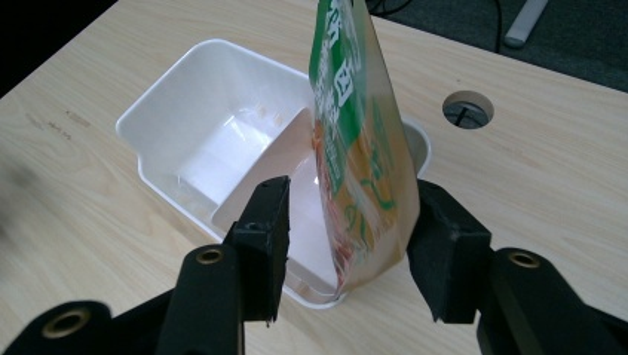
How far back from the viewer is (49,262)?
0.331 meters

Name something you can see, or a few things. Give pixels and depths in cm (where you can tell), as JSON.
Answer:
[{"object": "food pouch", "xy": [357, 140]}, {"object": "white divided tray", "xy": [159, 89], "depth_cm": 28.7}]

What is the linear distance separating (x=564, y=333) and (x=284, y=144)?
0.250m

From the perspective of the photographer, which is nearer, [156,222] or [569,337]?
[569,337]

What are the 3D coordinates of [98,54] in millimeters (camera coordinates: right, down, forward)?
(-312, -179, 465)

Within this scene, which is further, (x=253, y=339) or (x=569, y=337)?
(x=253, y=339)

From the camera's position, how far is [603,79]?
3.688 feet

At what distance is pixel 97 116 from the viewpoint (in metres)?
0.411

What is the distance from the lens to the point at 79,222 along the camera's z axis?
0.346 m

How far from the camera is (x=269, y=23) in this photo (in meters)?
0.437

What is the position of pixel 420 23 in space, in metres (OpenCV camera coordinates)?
(0.456, -0.658, 1.368)

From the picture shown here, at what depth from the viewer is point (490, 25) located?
130.1cm

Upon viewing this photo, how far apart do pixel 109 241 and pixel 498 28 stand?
1.503 m

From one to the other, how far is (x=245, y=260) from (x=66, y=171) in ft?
1.363

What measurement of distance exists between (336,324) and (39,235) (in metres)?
0.332

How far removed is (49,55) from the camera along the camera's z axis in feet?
1.833

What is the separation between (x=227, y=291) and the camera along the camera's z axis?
0.058 metres

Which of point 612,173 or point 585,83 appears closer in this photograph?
point 612,173
